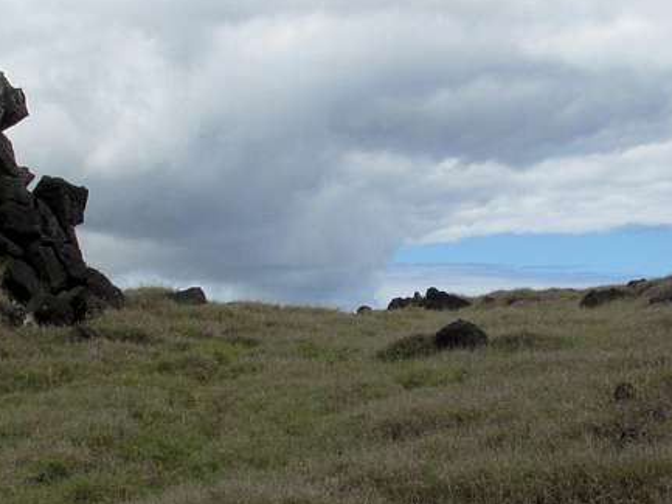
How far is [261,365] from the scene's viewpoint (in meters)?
22.2

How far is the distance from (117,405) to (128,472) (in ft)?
13.0

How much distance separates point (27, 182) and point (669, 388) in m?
19.6

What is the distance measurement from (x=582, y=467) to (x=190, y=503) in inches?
154

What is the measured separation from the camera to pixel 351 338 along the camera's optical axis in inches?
1027

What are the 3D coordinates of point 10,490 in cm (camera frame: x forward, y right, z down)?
(1321, -377, 279)

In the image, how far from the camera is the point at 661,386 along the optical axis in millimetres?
14054

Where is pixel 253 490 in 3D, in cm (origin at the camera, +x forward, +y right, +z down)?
(1134, -83, 244)

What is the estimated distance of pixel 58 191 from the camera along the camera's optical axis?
2902cm

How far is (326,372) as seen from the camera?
2059 centimetres

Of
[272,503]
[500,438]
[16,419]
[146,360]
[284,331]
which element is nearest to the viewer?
[272,503]

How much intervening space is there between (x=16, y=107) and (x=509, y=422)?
19383 mm

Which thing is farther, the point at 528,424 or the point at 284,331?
the point at 284,331

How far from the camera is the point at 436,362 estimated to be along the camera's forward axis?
20.3m

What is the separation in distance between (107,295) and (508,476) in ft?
61.3

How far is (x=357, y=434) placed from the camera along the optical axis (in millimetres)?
14480

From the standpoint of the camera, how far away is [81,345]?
23156mm

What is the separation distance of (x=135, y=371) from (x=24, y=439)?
5.51 m

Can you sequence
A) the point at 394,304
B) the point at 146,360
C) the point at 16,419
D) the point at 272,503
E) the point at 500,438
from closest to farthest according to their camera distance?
the point at 272,503
the point at 500,438
the point at 16,419
the point at 146,360
the point at 394,304

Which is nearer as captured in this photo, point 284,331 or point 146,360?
point 146,360

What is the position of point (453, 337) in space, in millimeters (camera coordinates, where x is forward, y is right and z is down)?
(22330, 2404, 1738)

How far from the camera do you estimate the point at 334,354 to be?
2335cm

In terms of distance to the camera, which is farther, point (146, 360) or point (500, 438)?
point (146, 360)
